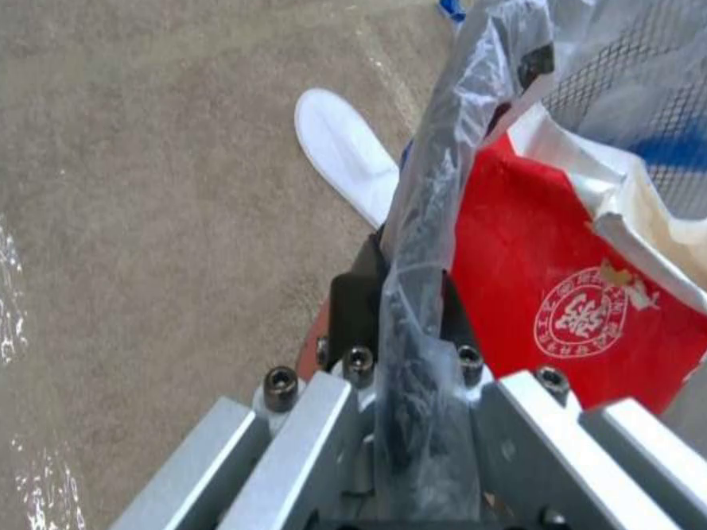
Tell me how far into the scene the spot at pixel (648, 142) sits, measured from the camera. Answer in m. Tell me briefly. About 0.161 m.
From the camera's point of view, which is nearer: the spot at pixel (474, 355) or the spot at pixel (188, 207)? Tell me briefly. The spot at pixel (474, 355) is nearer the lens.
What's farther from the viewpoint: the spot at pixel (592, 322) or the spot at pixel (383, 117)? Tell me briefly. Probably the spot at pixel (383, 117).
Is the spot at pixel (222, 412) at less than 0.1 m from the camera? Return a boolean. true
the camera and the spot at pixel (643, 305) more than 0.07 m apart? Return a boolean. true
